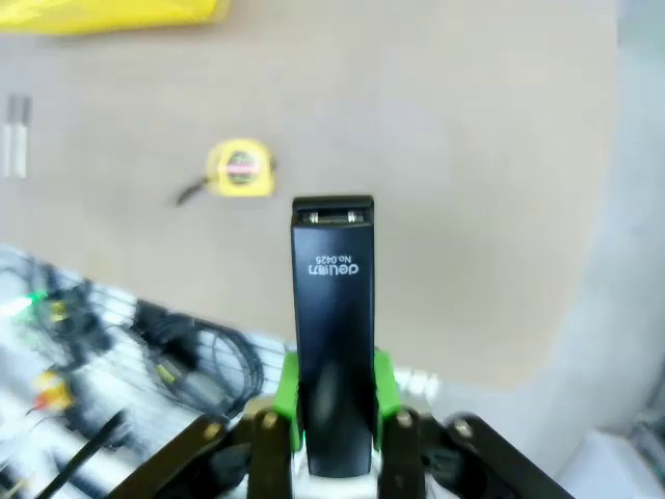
**From the camera's viewpoint, is the stapler @ x=333, y=301 closer in than the spot at x=389, y=451?
A) No
B) Yes**
A

**need distance the spot at x=17, y=347 to the stapler @ x=333, y=301
A) 25.0 in
B) 36.3 in**
B

**camera to the spot at x=101, y=342 distance pls
A) 37.9 in
B) 55.7 in
C) 25.8 in
D) 81.9 in**
C

